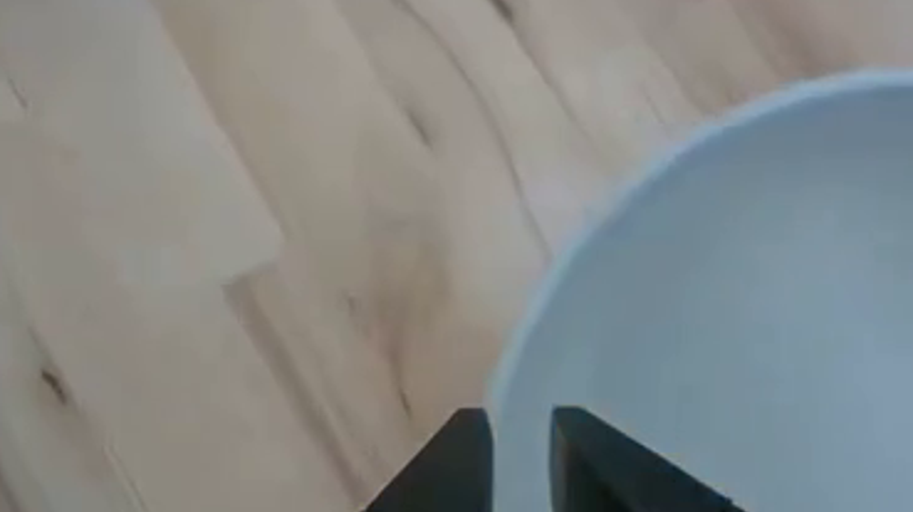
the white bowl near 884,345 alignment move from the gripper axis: right 10 centimetres, down 2 centimetres
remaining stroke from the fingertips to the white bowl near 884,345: 8 centimetres
